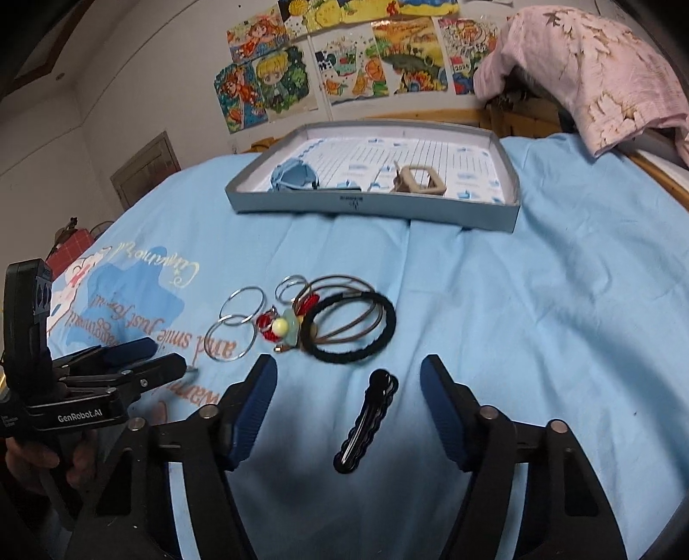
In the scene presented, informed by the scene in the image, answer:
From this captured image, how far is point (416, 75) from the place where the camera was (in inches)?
30.94

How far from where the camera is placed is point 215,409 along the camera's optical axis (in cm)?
7.3

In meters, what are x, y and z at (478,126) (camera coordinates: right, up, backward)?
(0.541, 0.673, -0.835)

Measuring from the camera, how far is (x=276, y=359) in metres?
0.17

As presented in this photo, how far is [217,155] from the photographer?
3.955 ft

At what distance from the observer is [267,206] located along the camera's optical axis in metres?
0.29

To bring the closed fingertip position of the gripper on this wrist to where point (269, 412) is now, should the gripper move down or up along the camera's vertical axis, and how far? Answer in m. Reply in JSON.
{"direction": "down", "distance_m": 0.033}

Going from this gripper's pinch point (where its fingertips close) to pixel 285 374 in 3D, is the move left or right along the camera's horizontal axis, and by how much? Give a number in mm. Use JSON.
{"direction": "left", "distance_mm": 38}

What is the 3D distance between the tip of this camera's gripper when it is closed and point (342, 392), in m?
0.02

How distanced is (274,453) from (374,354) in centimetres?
7.9

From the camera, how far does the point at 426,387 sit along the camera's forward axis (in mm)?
106

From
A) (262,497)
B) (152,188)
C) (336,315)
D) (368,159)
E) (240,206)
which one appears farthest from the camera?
(152,188)

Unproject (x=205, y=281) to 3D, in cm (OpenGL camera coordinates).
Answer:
(-14.9, 0.9, -25.3)

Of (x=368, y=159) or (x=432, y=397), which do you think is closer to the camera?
(x=432, y=397)

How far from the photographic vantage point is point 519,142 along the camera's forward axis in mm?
308

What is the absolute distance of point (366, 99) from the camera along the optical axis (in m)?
0.91

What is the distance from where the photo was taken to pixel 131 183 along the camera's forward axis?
1416 millimetres

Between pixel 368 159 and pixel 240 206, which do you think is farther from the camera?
pixel 368 159

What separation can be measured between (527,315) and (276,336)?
0.541 ft

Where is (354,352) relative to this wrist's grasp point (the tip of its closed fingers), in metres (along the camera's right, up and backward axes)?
(0.003, 0.002, -0.015)

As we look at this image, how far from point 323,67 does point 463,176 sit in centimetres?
100.5

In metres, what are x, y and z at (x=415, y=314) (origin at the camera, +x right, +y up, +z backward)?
(0.042, -0.015, -0.156)

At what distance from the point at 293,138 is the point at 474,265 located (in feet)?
1.33

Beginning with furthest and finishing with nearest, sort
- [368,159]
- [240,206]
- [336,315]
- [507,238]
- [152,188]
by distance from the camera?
[152,188], [368,159], [240,206], [507,238], [336,315]

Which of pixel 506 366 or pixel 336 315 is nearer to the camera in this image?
pixel 506 366

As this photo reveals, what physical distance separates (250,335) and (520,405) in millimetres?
179

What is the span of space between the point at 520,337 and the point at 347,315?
107mm
